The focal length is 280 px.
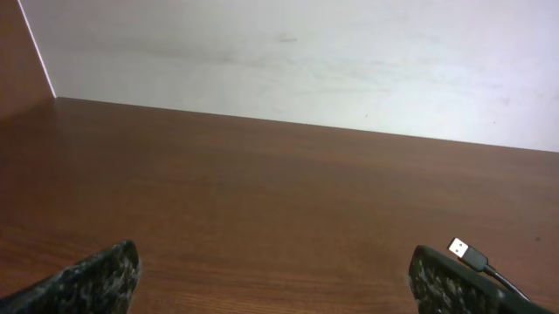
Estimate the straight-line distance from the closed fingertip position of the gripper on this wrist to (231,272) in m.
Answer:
0.21

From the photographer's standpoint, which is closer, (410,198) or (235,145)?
(410,198)

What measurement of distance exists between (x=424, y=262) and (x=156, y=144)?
0.49 meters

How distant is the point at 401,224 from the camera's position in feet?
1.21

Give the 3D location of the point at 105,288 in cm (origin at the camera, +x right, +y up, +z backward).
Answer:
(-4.8, -3.6, -7.6)

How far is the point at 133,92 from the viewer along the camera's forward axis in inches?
24.82

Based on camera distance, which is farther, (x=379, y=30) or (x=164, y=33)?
(x=164, y=33)

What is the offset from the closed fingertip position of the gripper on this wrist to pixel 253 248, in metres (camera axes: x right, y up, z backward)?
(-0.029, -0.067, -0.221)

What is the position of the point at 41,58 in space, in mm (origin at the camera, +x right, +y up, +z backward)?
(-519, 215, -610)

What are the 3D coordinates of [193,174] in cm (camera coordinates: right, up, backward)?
(-13.1, -2.6, -42.7)

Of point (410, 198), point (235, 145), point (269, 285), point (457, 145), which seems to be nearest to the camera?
point (269, 285)

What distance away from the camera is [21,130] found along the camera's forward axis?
503 mm

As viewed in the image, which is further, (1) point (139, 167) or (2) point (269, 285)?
(1) point (139, 167)

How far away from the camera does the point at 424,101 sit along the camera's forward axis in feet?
1.91

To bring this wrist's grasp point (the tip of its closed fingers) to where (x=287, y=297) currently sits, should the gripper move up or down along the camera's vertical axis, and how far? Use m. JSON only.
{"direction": "down", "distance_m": 0.099}

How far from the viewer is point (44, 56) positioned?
0.61m

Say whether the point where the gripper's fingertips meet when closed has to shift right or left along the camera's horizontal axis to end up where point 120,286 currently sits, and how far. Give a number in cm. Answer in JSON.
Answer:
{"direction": "left", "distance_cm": 4.6}

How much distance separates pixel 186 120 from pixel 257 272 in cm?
40.0

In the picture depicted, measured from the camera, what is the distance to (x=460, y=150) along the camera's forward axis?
58.0 cm

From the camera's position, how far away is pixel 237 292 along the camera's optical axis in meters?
0.27

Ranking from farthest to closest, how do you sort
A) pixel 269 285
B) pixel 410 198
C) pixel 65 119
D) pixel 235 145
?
pixel 65 119, pixel 235 145, pixel 410 198, pixel 269 285

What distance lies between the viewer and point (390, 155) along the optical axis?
0.53 m

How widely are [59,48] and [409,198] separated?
744mm

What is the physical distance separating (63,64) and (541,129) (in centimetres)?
103.2

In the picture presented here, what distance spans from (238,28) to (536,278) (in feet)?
1.90

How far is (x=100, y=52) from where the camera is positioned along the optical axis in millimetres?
593

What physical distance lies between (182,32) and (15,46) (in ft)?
1.07
